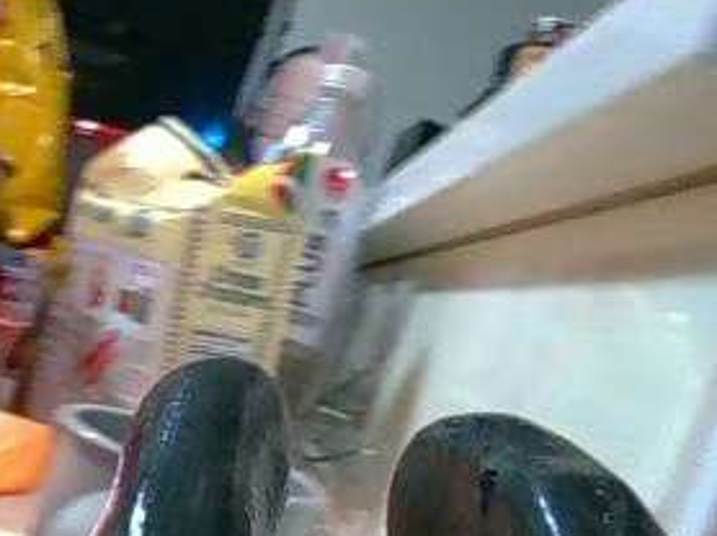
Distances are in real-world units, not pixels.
The spot at <220, 514> to the spot at <73, 362>, how far? Reply in plain English.
The direct distance between the spot at <220, 514> and the spot at <73, 362> works out to 0.535 meters.
distance camera the spot at <220, 514>
Reply in plain English.
By my estimate, the spot at <220, 514> is 0.069 meters from the camera.
I want the one farther from the camera, the spot at <73, 362> or the spot at <91, 132>. Reply in plain English.
Out of the spot at <73, 362> and the spot at <91, 132>, the one further from the camera is the spot at <91, 132>.
